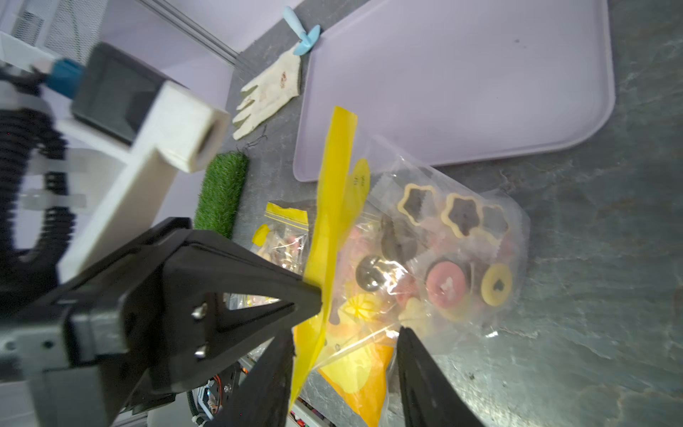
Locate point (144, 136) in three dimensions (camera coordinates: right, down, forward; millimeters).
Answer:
(-65, -21, 78)

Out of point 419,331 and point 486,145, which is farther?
point 486,145

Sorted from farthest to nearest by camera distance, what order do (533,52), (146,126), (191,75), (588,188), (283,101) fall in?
(191,75), (283,101), (533,52), (588,188), (146,126)

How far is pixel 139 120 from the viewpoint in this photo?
0.082 meters

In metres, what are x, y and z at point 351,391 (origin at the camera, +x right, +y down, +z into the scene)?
(0.007, 0.147, 0.204)

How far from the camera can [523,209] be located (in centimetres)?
21.1

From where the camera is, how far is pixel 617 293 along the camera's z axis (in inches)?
6.59

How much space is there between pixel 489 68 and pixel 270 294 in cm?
29.1

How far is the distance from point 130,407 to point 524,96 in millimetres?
351

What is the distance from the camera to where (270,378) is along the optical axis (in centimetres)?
6.9

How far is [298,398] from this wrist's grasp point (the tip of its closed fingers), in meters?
0.314

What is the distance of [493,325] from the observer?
204 mm

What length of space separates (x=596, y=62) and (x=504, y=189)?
0.382ft

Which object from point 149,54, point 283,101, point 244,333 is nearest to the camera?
point 244,333

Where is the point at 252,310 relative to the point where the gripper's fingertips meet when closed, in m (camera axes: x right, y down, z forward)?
(-0.046, -0.002, 0.026)

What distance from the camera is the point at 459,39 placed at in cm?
27.9

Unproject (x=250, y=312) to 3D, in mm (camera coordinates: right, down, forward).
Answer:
(-46, 49, 120)

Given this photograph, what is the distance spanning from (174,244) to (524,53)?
325 mm

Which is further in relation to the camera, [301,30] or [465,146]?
[301,30]

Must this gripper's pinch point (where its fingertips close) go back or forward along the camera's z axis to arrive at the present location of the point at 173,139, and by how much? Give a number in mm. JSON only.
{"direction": "back", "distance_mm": 18}

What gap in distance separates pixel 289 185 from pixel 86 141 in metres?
0.357

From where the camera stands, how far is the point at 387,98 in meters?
0.329

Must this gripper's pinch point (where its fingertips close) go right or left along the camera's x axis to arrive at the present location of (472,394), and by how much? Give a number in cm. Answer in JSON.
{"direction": "right", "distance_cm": 11.3}

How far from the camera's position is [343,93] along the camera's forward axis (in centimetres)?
39.0

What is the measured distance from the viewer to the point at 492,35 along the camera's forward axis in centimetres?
25.6

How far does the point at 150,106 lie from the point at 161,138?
0.036 ft

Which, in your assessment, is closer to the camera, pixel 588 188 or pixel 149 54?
pixel 588 188
